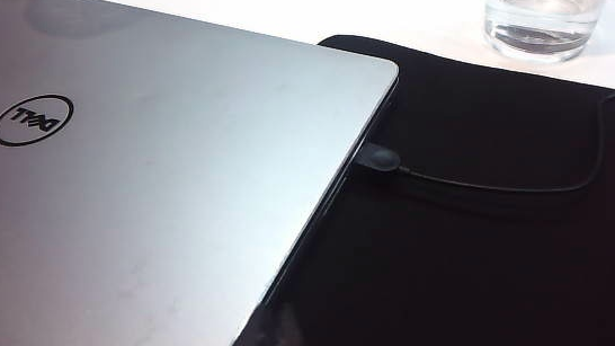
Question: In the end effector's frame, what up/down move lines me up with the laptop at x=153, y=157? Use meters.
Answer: down 0.055 meters

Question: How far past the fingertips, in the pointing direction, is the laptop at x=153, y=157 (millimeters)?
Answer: 133 millimeters

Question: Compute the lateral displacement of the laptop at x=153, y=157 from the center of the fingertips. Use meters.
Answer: left 0.073 meters

